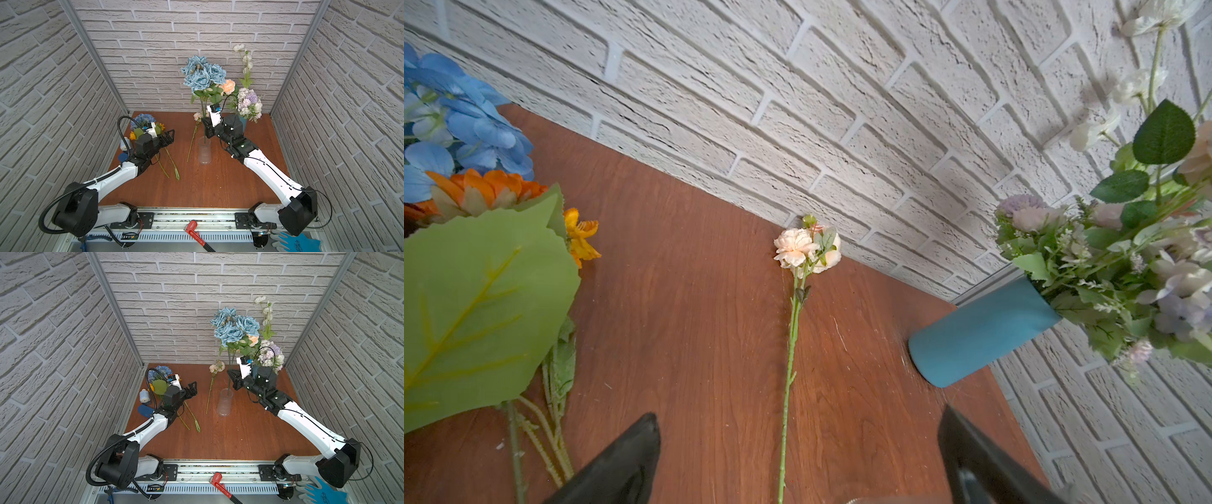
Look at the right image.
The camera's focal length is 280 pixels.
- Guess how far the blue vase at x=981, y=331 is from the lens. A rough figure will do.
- 43 cm
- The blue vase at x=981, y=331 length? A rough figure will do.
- 21 cm
